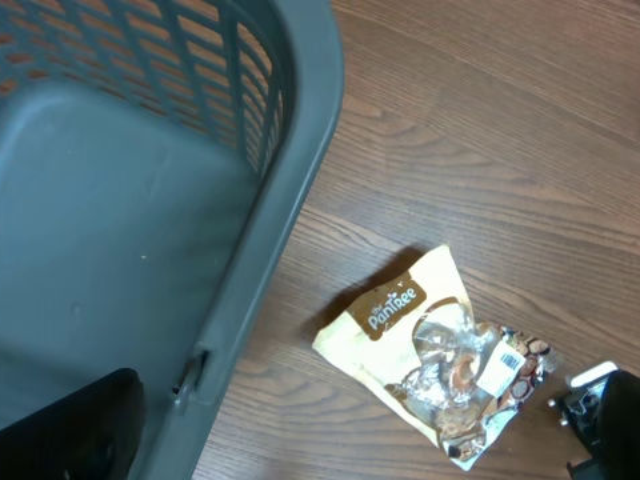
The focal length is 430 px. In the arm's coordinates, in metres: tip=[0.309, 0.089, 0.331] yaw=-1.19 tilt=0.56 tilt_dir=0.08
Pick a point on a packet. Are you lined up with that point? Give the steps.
Packet: at (454, 368)
Spot straight below the gripper: (302, 301)
Offset right in the picture ≈ 0.145 m
Offset up in the picture ≈ -0.062 m
Picture right, in the arm's axes = (cos(yaw), sin(yaw)) = (cos(-1.19), sin(-1.19)) = (0.372, -0.928)
Picture up, in the arm's axes = (-sin(yaw), cos(yaw)) = (0.928, 0.372)
Move = offset right × picture right + offset up × picture up = 0.145 × (0.372, -0.928) + (-0.062) × (0.928, 0.372) = (-0.004, -0.158) m
Target = tip + move = (0.309, 0.089) + (-0.004, -0.158) = (0.305, -0.069) m
Length of the move = √((-0.004)² + (-0.158)²) = 0.158 m
Lined up (within 0.02 m)? 0.158 ≥ 0.02, so no
